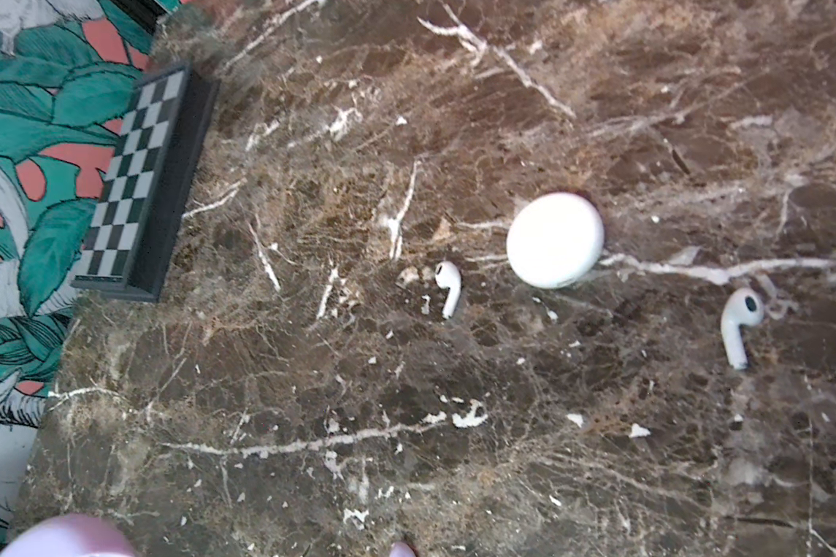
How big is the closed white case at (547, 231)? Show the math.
Physical size ~ 4.8 cm
Edges: (525, 207), (585, 273)
Apparent size = sqrt((585 - 525)**2 + (273 - 207)**2) = 89 px
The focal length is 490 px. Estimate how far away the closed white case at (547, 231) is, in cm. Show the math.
Distance from the camera = focal length * physical size / apparent size = 490 * 4.8 / 89 = 26.4 cm
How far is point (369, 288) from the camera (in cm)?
35.4
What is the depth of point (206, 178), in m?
0.523
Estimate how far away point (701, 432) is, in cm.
22.1
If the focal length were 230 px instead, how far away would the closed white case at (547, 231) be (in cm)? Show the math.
Distance from the camera = focal length * physical size / apparent size = 230 * 4.8 / 89 = 12.4 cm
